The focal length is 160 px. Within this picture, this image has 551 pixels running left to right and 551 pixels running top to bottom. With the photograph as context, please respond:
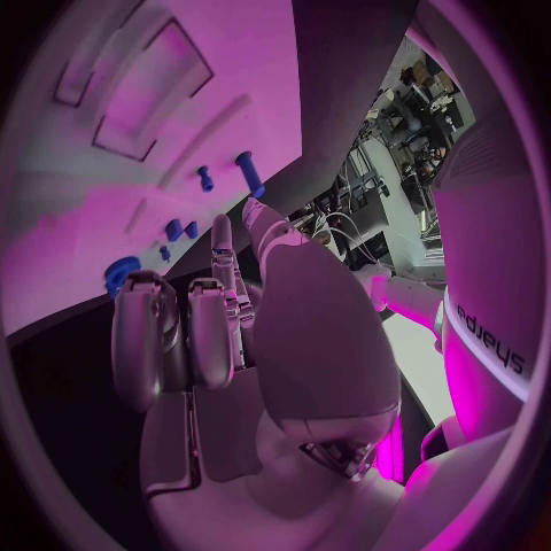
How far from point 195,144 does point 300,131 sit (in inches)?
5.56

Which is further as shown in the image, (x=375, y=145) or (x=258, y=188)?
(x=375, y=145)

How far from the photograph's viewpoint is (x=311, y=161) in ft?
0.938

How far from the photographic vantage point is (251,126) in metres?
0.126

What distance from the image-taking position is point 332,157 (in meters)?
0.317

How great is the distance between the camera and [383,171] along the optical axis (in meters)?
2.120

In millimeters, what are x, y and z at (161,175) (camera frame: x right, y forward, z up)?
(-102, 110, 74)

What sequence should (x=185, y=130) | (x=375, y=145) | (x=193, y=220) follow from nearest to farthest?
1. (x=185, y=130)
2. (x=193, y=220)
3. (x=375, y=145)

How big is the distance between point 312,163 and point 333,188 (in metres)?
0.451

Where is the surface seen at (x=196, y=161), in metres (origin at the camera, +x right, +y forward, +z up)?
(-0.070, 0.121, 0.086)

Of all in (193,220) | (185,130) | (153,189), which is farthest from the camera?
(193,220)

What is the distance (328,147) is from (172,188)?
289 mm

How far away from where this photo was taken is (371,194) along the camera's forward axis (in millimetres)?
1230

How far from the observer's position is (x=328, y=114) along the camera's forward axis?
0.166m

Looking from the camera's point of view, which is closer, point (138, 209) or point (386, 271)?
point (138, 209)

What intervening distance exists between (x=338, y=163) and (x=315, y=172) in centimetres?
8.9

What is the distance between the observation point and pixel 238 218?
0.345 m

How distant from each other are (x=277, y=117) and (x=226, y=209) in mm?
162

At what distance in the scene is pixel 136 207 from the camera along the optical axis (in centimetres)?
11.6

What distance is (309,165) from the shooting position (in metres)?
0.301

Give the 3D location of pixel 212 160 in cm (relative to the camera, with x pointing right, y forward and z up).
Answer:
(-5.9, 13.4, 9.3)

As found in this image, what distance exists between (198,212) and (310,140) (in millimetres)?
200
